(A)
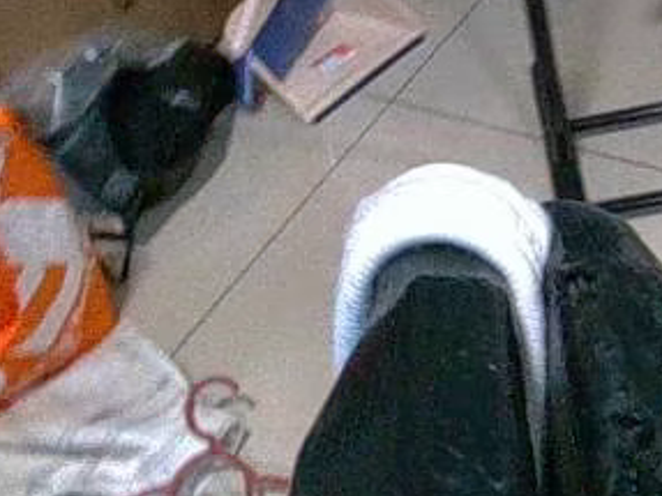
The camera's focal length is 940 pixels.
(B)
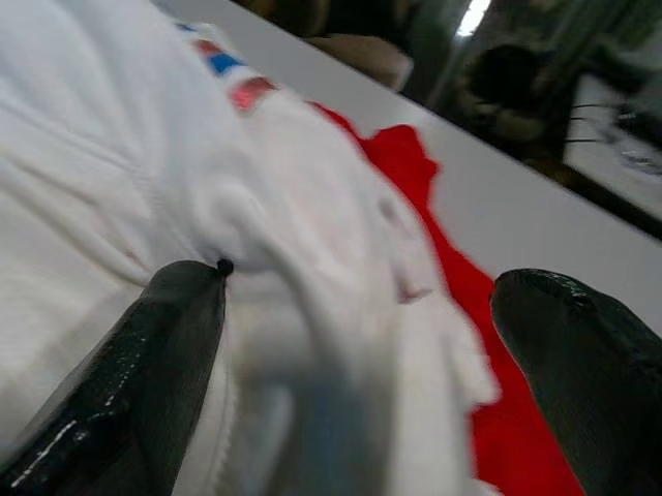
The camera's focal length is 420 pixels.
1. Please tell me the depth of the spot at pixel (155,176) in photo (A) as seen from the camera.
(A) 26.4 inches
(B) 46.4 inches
B
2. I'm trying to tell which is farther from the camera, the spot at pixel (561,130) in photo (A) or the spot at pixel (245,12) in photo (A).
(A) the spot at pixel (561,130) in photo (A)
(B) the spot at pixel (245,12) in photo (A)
B
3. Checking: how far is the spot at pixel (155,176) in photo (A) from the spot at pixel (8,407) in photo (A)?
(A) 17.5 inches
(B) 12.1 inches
B
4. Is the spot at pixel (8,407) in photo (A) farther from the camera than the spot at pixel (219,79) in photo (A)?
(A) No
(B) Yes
A
